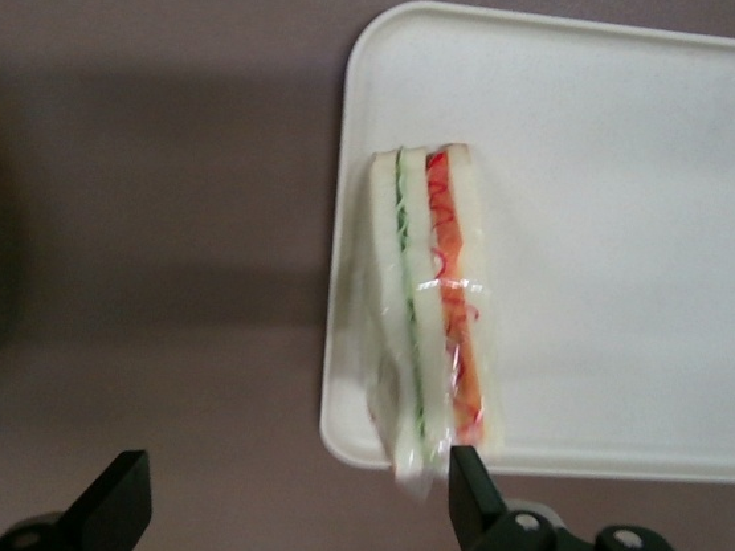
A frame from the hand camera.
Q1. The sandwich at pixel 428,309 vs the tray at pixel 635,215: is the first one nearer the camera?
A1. Yes.

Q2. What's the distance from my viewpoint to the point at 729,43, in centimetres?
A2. ~24.0 centimetres.

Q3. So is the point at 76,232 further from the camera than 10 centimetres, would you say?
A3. Yes.

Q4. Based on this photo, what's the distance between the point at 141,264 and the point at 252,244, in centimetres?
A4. ~6.2 centimetres.

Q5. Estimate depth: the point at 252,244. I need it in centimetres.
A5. ~27.7 centimetres.

